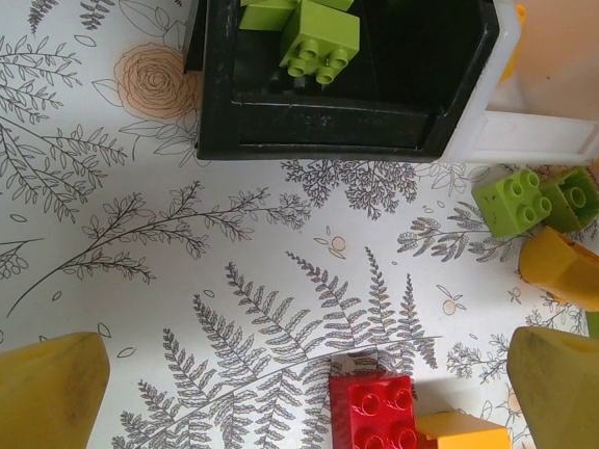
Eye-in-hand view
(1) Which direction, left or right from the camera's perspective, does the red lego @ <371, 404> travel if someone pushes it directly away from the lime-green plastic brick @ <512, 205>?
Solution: left
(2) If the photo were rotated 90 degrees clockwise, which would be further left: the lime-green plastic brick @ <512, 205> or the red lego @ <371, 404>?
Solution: the red lego
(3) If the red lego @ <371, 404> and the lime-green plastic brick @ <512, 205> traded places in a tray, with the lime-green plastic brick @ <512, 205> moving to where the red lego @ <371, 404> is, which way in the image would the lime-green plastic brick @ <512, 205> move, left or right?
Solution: left
